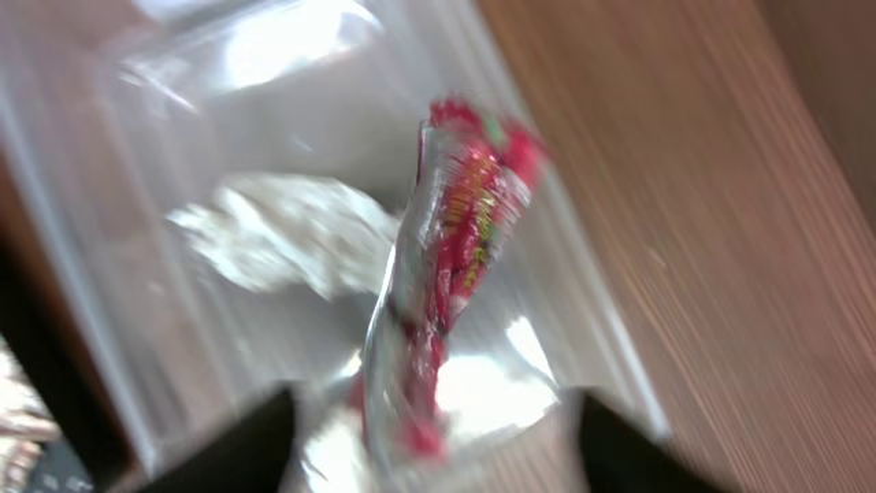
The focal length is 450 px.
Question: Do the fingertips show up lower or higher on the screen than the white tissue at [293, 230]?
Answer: lower

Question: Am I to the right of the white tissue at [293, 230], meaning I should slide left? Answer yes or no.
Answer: yes

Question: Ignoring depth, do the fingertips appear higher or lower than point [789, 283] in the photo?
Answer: lower

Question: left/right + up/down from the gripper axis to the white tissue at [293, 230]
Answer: 7.7 cm left / 2.4 cm down

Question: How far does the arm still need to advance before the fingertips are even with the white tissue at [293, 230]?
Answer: around 14.5 cm

